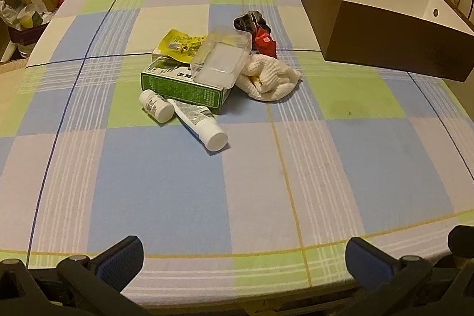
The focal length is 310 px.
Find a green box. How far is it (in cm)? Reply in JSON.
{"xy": [181, 89], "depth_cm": 39.1}
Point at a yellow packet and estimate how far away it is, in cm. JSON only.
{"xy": [175, 44], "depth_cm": 41.3}
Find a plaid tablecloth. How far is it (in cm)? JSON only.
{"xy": [169, 191], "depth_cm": 33.3}
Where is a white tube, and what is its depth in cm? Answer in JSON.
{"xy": [201, 125], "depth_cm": 36.2}
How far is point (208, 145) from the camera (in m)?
0.355
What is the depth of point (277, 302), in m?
0.289
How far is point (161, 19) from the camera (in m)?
0.545
